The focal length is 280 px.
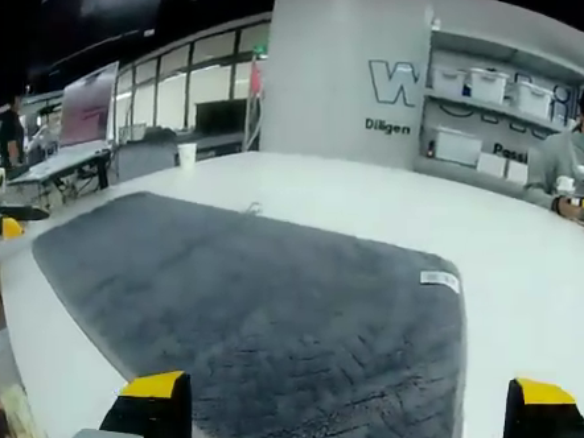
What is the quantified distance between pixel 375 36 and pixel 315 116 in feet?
3.571

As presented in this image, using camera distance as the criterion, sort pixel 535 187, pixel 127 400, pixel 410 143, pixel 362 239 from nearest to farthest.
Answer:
1. pixel 127 400
2. pixel 362 239
3. pixel 535 187
4. pixel 410 143

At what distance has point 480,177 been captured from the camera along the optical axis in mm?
1842

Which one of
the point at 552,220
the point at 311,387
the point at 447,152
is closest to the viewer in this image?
the point at 311,387

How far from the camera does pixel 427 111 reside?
229.6 centimetres

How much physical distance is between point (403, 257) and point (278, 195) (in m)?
0.350

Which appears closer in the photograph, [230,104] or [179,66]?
[230,104]

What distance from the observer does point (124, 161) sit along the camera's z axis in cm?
248.9

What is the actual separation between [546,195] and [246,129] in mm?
2781

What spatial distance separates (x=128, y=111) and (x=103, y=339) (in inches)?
252.18

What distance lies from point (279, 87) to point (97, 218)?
108.67 inches

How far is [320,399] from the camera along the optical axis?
155mm

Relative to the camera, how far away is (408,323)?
22.5 centimetres

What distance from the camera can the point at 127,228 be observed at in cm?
43.1

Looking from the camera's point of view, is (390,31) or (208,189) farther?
(390,31)

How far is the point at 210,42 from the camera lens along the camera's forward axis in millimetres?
3741

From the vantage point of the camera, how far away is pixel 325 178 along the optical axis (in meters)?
0.809

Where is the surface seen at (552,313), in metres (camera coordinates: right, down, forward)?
(0.323, 0.109, 0.220)

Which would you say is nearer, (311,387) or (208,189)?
(311,387)

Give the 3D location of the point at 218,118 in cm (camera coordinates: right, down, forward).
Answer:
(-103.5, -139.5, 359.7)

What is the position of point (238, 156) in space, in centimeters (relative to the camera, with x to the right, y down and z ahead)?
(-24.5, -28.5, 123.2)

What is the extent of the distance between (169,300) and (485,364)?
30.6 cm

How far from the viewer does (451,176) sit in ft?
7.045
